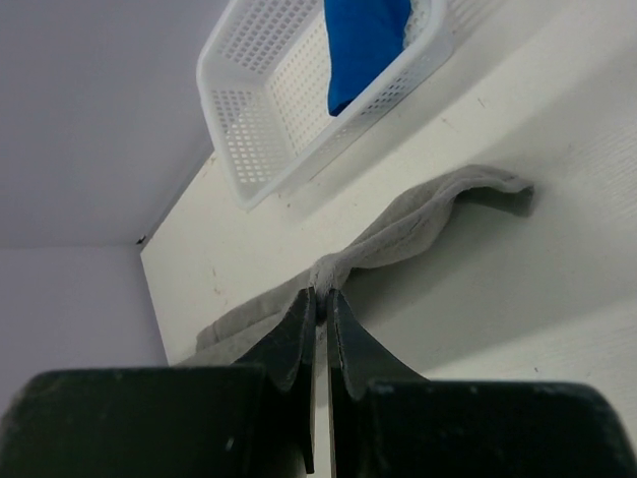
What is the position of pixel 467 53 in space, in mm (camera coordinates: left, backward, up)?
(-155, -413, 193)

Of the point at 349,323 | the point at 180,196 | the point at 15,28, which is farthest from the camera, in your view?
the point at 180,196

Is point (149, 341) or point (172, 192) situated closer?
point (172, 192)

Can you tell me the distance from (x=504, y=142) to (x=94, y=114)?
1.949ft

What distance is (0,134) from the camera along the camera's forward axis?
603mm

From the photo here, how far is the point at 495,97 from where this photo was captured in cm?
39.5

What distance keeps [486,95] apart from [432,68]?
6.5 centimetres

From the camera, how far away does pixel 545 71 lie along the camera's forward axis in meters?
0.362

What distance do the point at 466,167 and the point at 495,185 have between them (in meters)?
0.048

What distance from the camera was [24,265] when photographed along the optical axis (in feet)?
2.942

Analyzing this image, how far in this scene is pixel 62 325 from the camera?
0.887m

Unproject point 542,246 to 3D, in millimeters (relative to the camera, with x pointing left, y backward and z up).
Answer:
(-210, -369, -7)

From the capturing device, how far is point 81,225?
2.958ft

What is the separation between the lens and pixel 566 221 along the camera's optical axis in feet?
1.160

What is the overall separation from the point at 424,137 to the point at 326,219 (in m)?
0.179

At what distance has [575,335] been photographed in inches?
13.80

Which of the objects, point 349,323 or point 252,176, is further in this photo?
point 252,176
